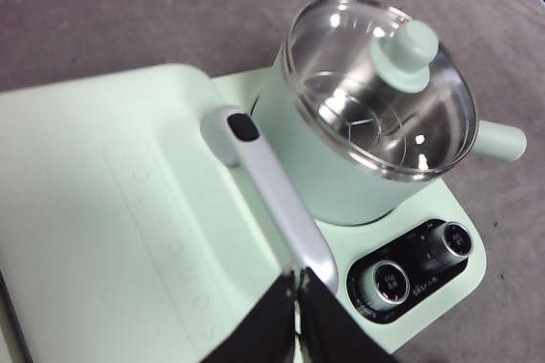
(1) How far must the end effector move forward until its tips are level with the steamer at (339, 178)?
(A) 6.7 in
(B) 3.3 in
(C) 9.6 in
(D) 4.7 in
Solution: A
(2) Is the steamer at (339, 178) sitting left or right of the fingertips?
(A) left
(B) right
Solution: B
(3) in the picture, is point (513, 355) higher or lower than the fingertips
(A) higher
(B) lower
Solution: B
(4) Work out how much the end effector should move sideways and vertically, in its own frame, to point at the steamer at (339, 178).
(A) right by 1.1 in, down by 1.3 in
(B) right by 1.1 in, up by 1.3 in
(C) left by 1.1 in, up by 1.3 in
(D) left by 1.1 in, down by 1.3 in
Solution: A
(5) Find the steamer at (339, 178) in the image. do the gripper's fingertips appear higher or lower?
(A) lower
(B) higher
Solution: A
